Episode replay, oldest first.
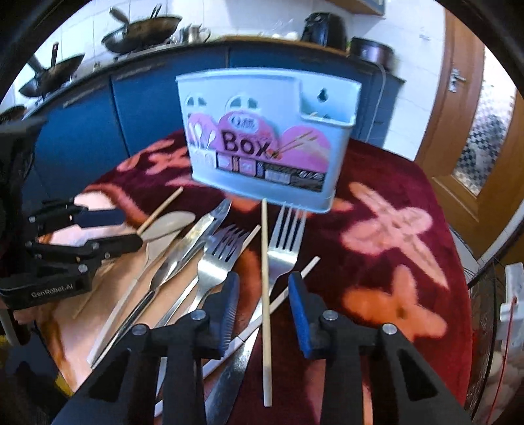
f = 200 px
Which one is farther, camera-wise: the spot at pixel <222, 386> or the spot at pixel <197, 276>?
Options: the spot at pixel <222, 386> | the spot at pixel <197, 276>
the spot at pixel <197, 276>
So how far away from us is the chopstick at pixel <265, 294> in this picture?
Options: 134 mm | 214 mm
134 mm
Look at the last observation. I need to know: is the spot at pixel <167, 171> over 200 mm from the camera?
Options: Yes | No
Yes
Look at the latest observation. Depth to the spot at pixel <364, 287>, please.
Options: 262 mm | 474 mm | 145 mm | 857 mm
145 mm
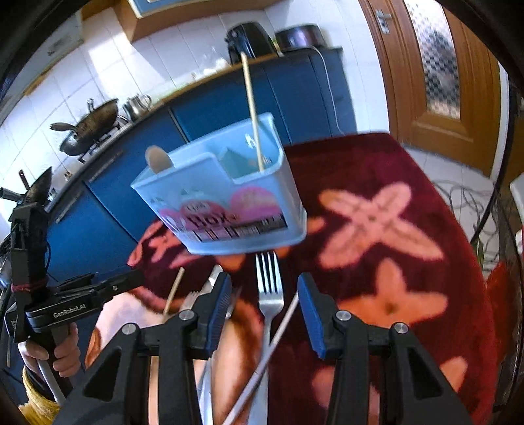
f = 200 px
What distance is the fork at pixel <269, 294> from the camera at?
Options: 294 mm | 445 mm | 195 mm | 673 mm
195 mm
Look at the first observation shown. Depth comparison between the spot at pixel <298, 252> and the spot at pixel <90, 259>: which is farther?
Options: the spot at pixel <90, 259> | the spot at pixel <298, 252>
the spot at pixel <298, 252>
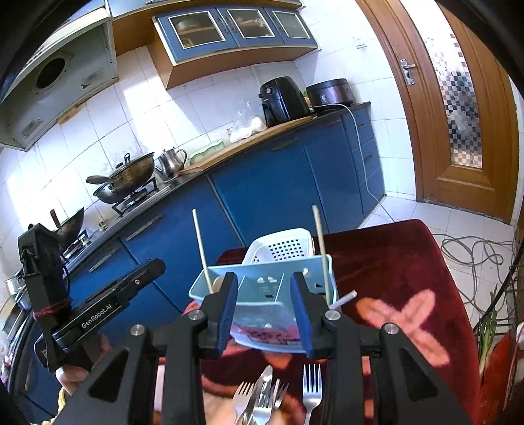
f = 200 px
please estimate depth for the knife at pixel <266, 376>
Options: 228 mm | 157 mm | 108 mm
228 mm
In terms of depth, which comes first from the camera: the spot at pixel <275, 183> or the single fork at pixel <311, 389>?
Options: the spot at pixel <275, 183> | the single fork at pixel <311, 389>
the single fork at pixel <311, 389>
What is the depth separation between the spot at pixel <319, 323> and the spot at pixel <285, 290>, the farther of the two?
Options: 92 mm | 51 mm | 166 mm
166 mm
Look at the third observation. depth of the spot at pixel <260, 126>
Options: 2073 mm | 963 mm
963 mm
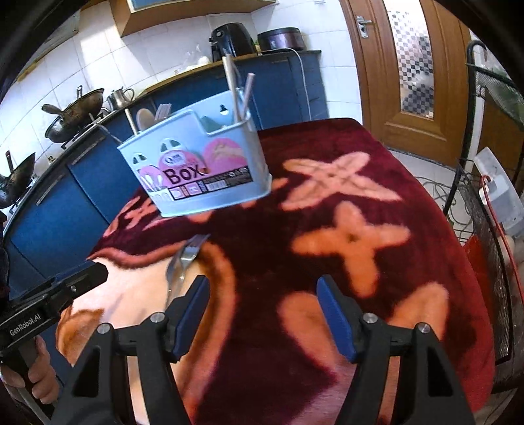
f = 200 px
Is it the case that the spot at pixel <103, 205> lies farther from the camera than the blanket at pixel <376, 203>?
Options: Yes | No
Yes
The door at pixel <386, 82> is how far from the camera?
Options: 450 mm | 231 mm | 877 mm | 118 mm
877 mm
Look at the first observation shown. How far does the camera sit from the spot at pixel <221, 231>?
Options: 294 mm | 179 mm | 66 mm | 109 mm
179 mm
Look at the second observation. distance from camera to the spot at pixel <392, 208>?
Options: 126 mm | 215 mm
215 mm
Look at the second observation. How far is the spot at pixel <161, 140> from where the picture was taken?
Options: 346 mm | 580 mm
580 mm
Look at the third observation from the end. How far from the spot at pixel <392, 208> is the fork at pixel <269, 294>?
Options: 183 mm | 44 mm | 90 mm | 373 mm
183 mm
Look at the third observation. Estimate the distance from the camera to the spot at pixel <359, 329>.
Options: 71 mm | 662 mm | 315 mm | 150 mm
71 mm
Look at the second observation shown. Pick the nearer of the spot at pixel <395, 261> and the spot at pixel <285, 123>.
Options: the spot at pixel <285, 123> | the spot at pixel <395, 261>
the spot at pixel <395, 261>
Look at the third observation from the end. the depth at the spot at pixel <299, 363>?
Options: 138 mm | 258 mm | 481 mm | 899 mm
138 mm
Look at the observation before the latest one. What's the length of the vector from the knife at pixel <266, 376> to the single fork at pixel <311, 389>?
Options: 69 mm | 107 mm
69 mm
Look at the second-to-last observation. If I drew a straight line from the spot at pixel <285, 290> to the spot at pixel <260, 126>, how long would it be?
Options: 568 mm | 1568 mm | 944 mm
944 mm
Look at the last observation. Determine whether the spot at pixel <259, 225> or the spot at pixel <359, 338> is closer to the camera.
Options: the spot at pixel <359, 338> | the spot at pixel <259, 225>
the spot at pixel <359, 338>
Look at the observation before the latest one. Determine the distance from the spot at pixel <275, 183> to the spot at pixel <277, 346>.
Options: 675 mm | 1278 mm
675 mm
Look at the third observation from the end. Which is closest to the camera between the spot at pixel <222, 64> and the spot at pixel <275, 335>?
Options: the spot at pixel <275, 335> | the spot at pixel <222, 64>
the spot at pixel <275, 335>
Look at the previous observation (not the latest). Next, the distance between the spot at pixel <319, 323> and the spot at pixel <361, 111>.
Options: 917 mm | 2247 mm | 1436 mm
1436 mm
